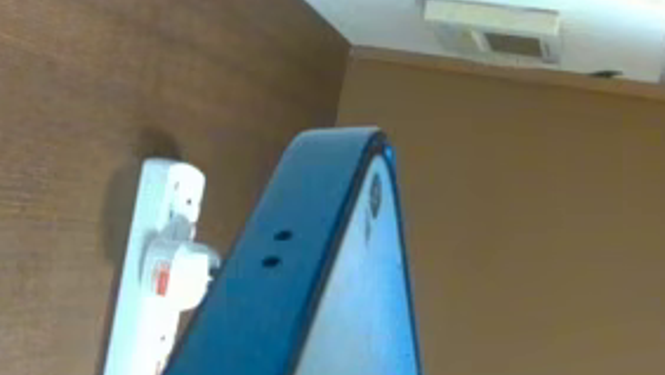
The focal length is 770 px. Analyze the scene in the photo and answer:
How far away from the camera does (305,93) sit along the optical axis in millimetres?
852

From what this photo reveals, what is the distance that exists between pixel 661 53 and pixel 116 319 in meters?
0.557

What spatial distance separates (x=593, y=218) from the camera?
2.783 feet

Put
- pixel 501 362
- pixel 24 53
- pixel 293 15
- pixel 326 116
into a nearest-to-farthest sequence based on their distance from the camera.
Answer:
pixel 24 53, pixel 293 15, pixel 501 362, pixel 326 116

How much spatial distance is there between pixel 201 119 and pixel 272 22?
14.5cm

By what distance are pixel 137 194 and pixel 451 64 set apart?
47.5cm

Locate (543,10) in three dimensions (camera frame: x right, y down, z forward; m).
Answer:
(0.185, -0.153, 0.683)

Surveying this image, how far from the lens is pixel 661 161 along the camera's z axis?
32.88 inches

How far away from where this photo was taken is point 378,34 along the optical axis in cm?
89.3

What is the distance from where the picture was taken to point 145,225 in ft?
1.858

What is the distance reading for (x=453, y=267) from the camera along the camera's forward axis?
890 mm

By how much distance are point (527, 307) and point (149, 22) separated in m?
0.526

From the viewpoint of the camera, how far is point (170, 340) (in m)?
0.598

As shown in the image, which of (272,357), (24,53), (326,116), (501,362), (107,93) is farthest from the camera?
(326,116)

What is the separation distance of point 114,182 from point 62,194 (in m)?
0.054

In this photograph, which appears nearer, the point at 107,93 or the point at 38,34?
the point at 38,34

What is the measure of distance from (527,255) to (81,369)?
0.519 m

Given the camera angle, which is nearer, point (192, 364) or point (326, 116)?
point (192, 364)

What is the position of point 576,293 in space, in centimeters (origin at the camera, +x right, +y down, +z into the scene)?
(27.4, 11.9, 84.3)

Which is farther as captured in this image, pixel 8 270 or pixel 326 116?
pixel 326 116

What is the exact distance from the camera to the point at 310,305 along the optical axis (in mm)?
72

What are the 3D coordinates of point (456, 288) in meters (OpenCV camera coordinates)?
(0.145, 0.119, 0.886)

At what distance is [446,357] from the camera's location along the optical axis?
34.67 inches
